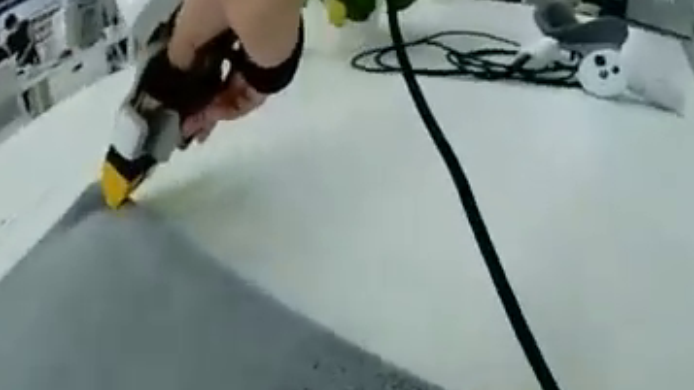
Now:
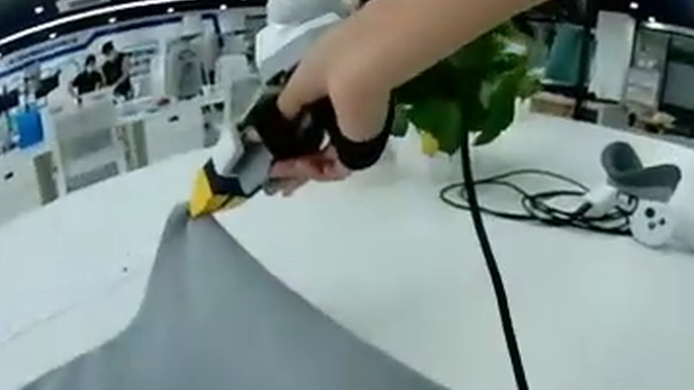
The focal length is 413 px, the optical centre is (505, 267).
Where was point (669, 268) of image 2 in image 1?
[631, 122]
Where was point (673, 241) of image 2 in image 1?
[629, 93]
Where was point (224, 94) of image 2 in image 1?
[127, 31]
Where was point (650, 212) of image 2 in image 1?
[600, 60]
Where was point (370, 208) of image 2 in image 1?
hidden
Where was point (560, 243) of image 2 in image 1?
[503, 97]
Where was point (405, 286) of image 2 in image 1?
[307, 151]
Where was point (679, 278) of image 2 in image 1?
[645, 129]
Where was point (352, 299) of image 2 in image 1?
[241, 177]
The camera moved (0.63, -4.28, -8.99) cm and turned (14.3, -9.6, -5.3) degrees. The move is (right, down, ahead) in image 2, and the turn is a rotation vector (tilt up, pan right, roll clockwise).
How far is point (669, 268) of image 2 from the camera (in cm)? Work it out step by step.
Match in image 1: (631, 122)
Lens distortion: too large to triangulate
Depth ≈ 50.1 cm
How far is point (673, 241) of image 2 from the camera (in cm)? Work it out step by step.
Match in image 1: (629, 93)
Lens distortion: too large to triangulate
Depth ≈ 56.5 cm
